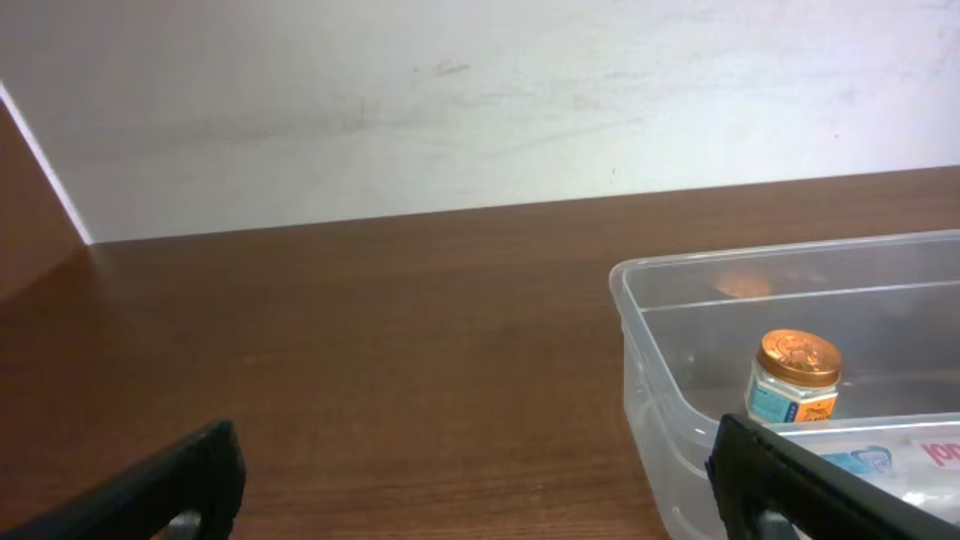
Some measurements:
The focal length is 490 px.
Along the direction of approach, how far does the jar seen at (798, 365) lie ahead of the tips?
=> 142 mm
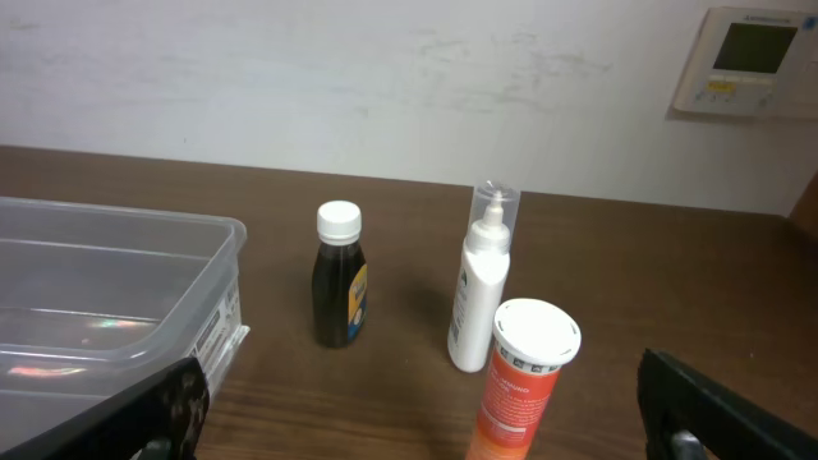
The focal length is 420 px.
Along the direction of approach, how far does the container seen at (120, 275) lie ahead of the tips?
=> 196 mm
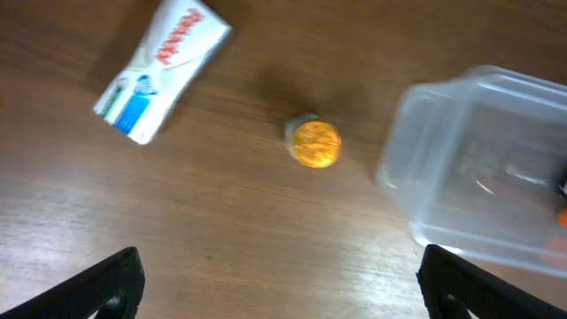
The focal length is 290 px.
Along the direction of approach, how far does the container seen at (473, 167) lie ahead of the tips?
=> 204 mm
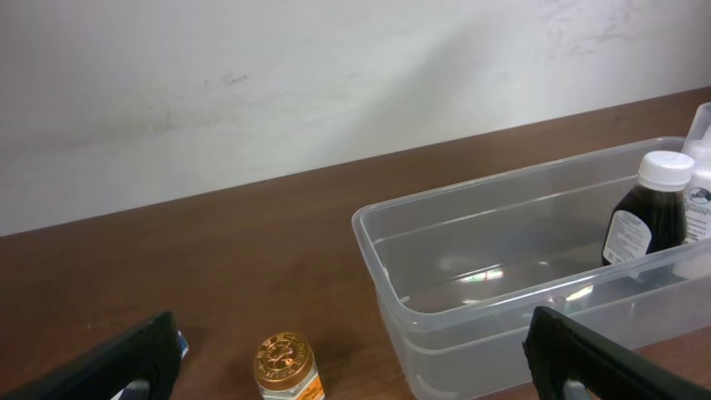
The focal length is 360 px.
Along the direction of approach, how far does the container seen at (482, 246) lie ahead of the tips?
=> 216 mm
